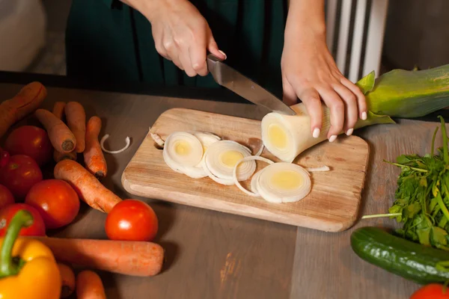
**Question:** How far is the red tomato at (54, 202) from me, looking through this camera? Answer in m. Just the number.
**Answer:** 0.852

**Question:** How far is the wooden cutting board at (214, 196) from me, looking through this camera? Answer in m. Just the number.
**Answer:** 0.886

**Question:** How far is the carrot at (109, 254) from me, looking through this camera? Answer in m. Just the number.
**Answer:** 0.806

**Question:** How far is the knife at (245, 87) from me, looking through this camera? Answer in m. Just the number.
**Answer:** 0.929

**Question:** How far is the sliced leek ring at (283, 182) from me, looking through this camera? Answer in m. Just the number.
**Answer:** 0.892

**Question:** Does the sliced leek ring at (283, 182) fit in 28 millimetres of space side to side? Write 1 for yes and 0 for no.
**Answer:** 0

